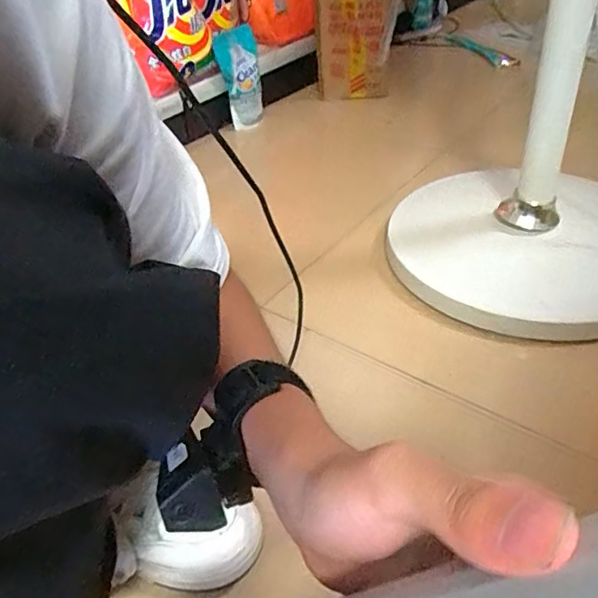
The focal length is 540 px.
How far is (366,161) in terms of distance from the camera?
1372 mm

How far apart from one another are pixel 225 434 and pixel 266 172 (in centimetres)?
107.5

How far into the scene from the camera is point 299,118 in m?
1.438

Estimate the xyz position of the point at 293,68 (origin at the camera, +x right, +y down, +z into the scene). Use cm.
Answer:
(-1.5, -66.6, 155.4)

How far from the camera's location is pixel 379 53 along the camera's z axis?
4.759ft

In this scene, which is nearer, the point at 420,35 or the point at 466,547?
the point at 466,547

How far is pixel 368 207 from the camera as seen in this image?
1.180m

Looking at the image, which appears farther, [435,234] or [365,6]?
[365,6]

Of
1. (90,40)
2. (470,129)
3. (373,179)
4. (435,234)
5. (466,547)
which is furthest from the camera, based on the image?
(470,129)

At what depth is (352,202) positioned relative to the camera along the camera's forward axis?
3.923ft

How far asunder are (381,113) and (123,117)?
136.2 cm

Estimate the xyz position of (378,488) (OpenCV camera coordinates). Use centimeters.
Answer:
(2.5, 5.8, 16.6)

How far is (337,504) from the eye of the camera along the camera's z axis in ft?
0.593

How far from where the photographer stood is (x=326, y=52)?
148.5 cm

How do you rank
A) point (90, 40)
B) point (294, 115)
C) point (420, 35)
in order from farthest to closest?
point (420, 35) > point (294, 115) > point (90, 40)

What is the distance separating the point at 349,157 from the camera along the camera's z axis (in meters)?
1.369

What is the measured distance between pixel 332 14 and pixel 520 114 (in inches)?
25.15

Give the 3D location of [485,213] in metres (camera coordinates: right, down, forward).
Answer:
(0.297, -0.136, 0.855)

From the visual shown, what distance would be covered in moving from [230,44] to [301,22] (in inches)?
10.51

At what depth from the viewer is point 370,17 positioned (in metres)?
1.372

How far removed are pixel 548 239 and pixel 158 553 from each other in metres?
0.667

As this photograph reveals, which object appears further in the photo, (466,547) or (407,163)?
(407,163)

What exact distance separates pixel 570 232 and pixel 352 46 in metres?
0.882
